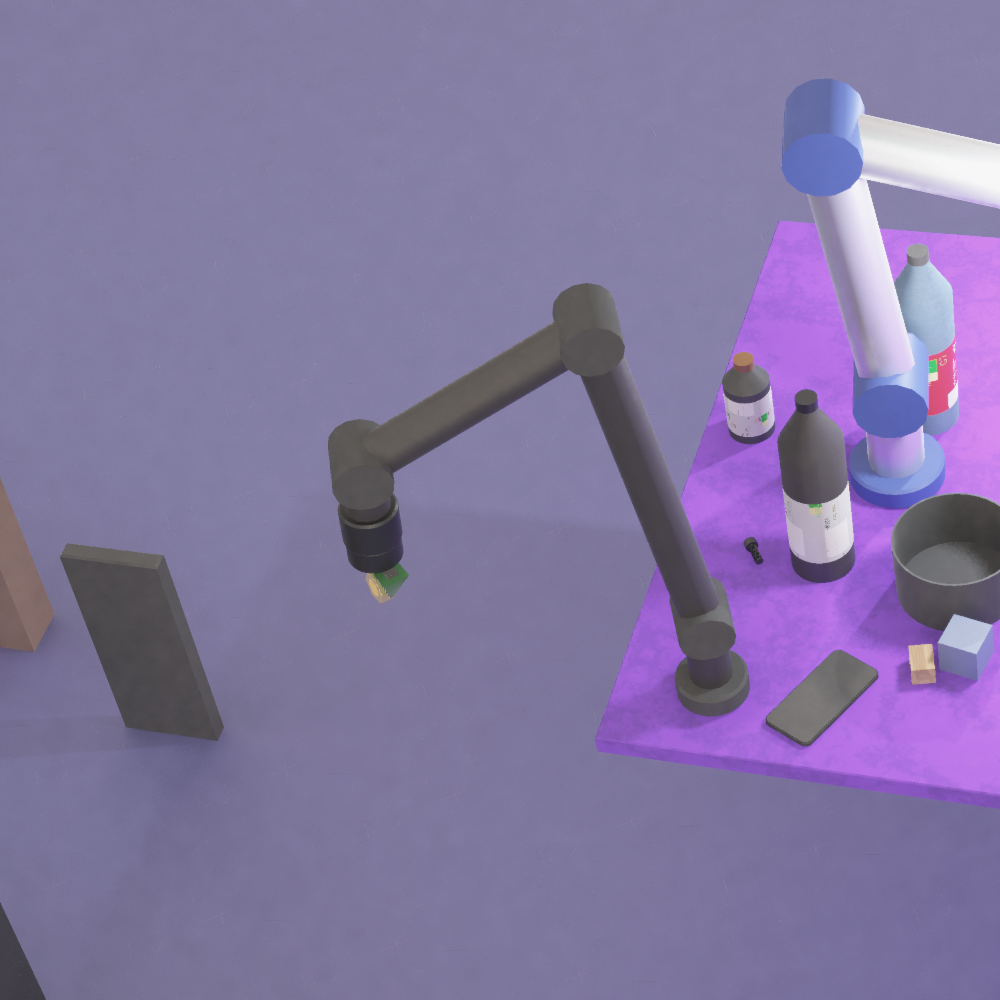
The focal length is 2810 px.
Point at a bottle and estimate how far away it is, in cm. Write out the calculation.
Position in the image: (748, 400)
Opposite edges: (724, 400), (771, 395)
Size in the image = √((771 − 724)² + (400 − 395)²) = 47 px
Physical size ≈ 6.7 cm
Distance from the camera = focal length × physical size / size in the image = 2810 × 6.7 / 47 = 400.6 cm
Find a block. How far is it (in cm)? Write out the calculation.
Position in the image: (965, 647)
Opposite edges: (957, 674), (973, 620)
Size in the image = √((973 − 957)² + (674 − 620)²) = 56 px
Physical size ≈ 7.5 cm
Distance from the camera = focal length × physical size / size in the image = 2810 × 7.5 / 56 = 376.3 cm
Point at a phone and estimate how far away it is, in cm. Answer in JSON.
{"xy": [821, 697], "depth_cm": 369.0}
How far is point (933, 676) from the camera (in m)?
3.68
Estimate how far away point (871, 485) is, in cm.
390.7
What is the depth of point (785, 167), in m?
3.51
